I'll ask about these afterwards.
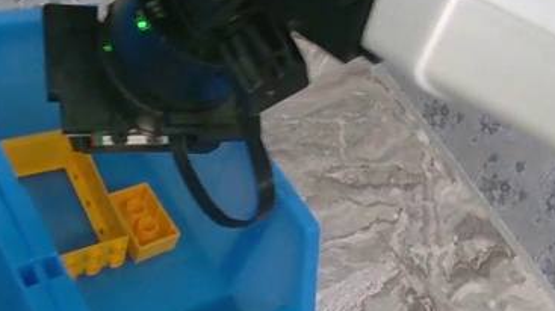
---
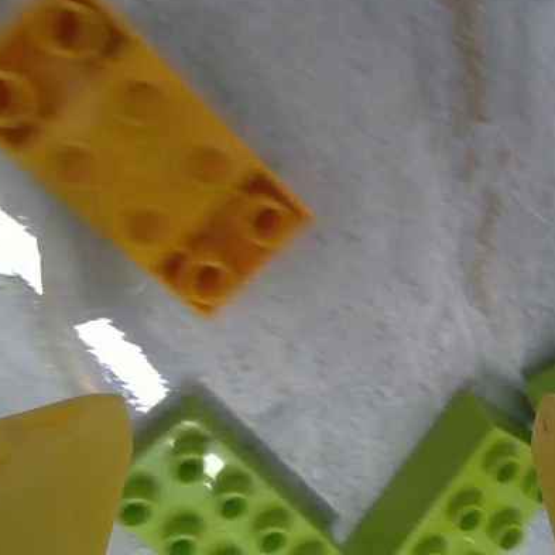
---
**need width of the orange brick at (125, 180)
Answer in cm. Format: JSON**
{"answer_cm": 3.1}

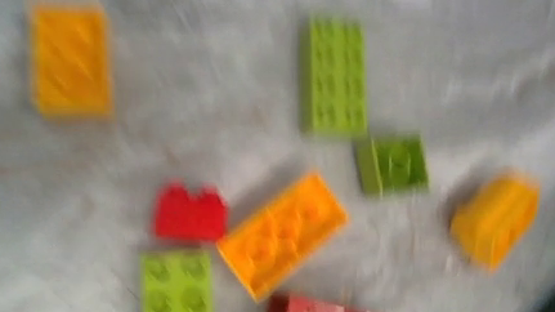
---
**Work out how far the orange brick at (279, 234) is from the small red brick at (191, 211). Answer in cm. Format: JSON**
{"answer_cm": 4.8}

